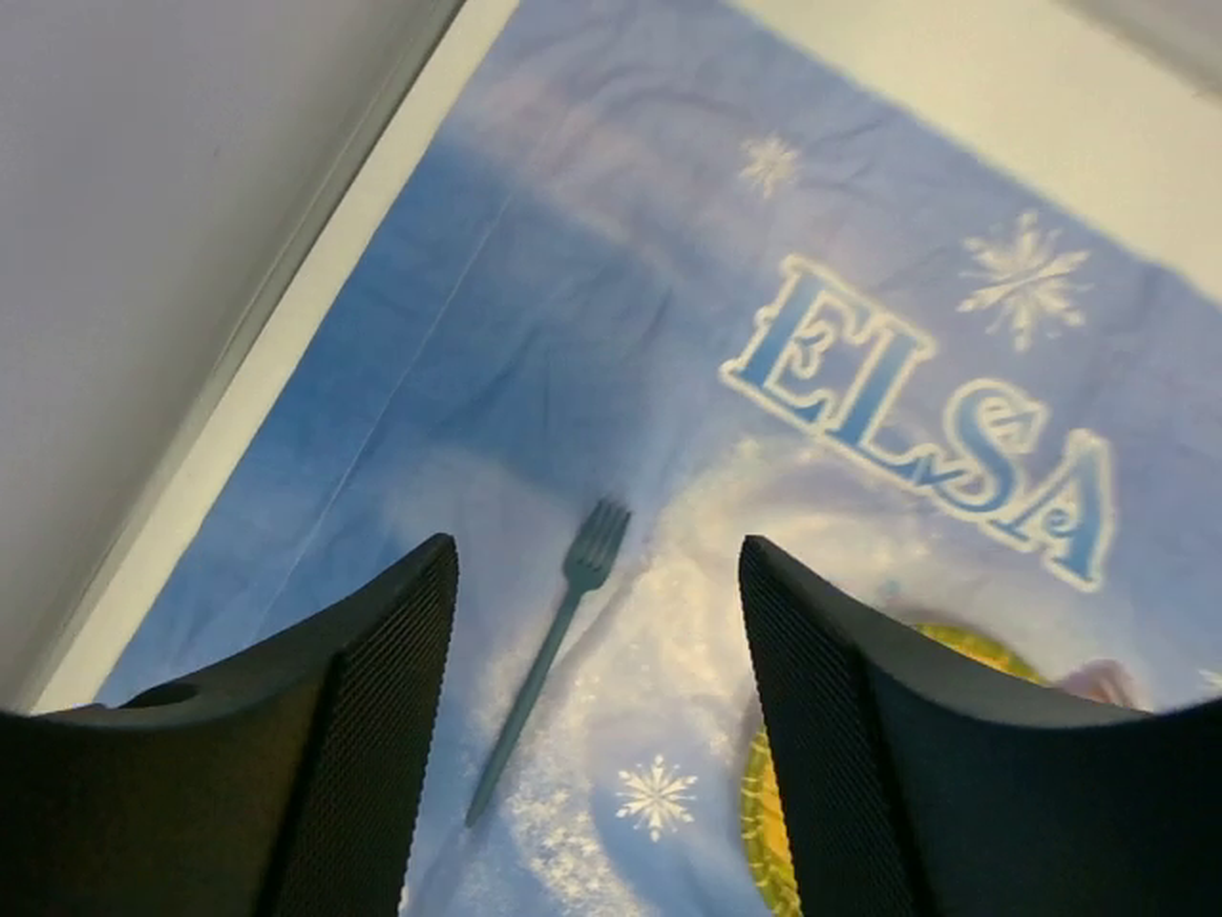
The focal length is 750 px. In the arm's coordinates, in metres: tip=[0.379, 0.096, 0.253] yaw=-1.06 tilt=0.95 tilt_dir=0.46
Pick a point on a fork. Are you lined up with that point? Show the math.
Fork: at (600, 535)
Where the gripper would land if lowered straight down: (571, 530)
Gap right in the picture ~ 0.015 m
Gap up in the picture ~ -0.002 m
Picture right, in the arm's axes = (cos(yaw), sin(yaw)) = (cos(-1.06), sin(-1.06)) = (0.489, -0.872)
Picture up, in the arm's axes = (-sin(yaw), cos(yaw)) = (0.872, 0.489)
Move = gap right * picture right + gap up * picture up = 0.015 * (0.489, -0.872) + (-0.002) * (0.872, 0.489) = (0.006, -0.014) m
New position = tip + move = (0.379, 0.096) + (0.006, -0.014) = (0.385, 0.082) m
Distance to move = sqrt(0.006**2 + (-0.014)**2) = 0.015 m
Lined up (within 0.02 m)? 0.015 < 0.02, so yes
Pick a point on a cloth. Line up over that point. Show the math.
Cloth: at (680, 277)
Where the gripper would land if lowered straight down: (571, 530)
Gap right in the picture ~ 0.057 m
Gap up in the picture ~ 0.130 m
Picture right, in the arm's axes = (cos(yaw), sin(yaw)) = (cos(-1.06), sin(-1.06)) = (0.489, -0.872)
Picture up, in the arm's axes = (-sin(yaw), cos(yaw)) = (0.872, 0.489)
Move = gap right * picture right + gap up * picture up = 0.057 * (0.489, -0.872) + 0.130 * (0.872, 0.489) = (0.141, 0.014) m
New position = tip + move = (0.379, 0.096) + (0.141, 0.014) = (0.520, 0.110) m
Distance to move = sqrt(0.141**2 + 0.014**2) = 0.142 m
Lined up already (within 0.02 m)? 0.142 >= 0.02, so no
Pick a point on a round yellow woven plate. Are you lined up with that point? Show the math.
Round yellow woven plate: at (766, 839)
Where the gripper would land if lowered straight down: (571, 530)
Gap right in the picture ~ 0.095 m
Gap up in the picture ~ -0.152 m
Picture right, in the arm's axes = (cos(yaw), sin(yaw)) = (cos(-1.06), sin(-1.06)) = (0.489, -0.872)
Picture up, in the arm's axes = (-sin(yaw), cos(yaw)) = (0.872, 0.489)
Move = gap right * picture right + gap up * picture up = 0.095 * (0.489, -0.872) + (-0.152) * (0.872, 0.489) = (-0.086, -0.157) m
New position = tip + move = (0.379, 0.096) + (-0.086, -0.157) = (0.293, -0.061) m
Distance to move = sqrt((-0.086)**2 + (-0.157)**2) = 0.179 m
Lined up (within 0.02 m)? 0.179 >= 0.02, so no
